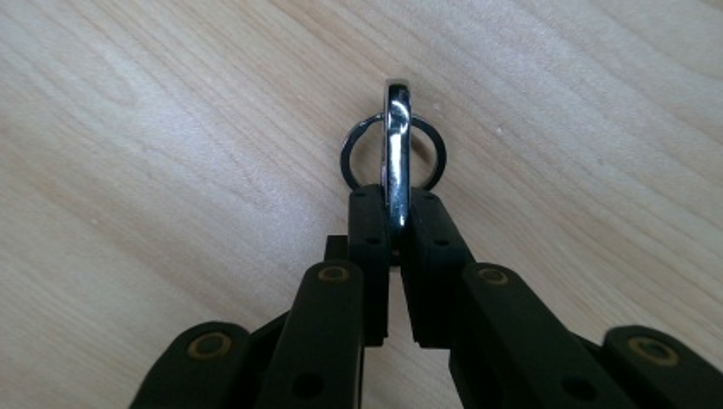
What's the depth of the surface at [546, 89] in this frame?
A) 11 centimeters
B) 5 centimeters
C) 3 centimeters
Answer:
A) 11 centimeters
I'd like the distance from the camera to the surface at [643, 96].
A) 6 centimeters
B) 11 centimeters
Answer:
B) 11 centimeters
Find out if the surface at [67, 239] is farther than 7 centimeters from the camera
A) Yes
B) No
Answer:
A) Yes
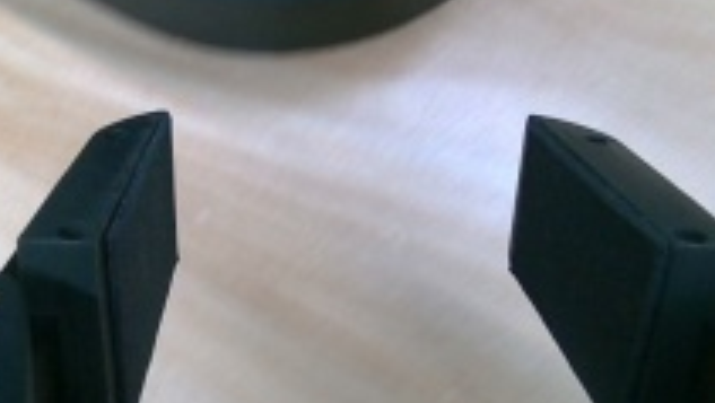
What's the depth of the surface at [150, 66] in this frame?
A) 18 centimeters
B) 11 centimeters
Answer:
A) 18 centimeters
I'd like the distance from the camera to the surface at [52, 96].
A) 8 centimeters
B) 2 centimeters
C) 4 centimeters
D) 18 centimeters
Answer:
D) 18 centimeters
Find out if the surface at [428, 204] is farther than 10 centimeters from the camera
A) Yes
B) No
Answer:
A) Yes
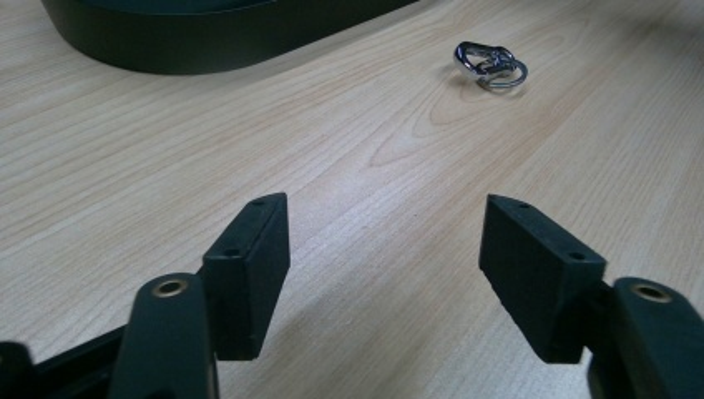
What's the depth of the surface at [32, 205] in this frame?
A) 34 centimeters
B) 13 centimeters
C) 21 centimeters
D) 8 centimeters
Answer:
B) 13 centimeters
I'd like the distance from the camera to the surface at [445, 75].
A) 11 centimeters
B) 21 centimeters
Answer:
B) 21 centimeters
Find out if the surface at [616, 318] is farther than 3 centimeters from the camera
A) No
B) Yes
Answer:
B) Yes
